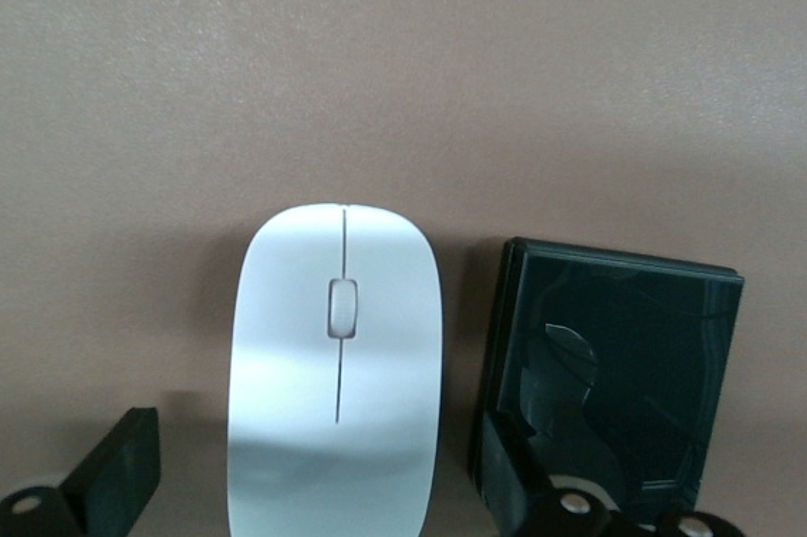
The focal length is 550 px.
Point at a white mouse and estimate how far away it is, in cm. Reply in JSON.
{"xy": [336, 374], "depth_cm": 15.0}
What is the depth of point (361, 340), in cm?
15.1
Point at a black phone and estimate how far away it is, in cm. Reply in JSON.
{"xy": [615, 365], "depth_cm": 16.0}
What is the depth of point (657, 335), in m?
0.161
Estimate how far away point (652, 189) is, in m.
0.177
